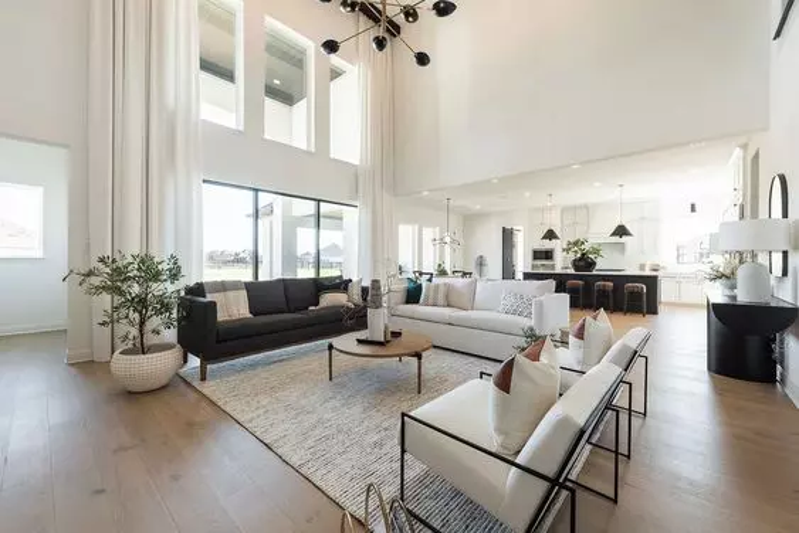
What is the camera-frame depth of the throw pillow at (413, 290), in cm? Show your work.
Edges: (414, 278), (412, 304)
Actual size parallel to the image plane ≈ 40.0 cm
Size in pixels = √((414 − 412)² + (304 − 278)²) = 26 px
Focal length ≈ 340 px
Distance from the camera = focal length × actual size / size in pixels = 340 × 40.0 / 26 = 523.1 cm
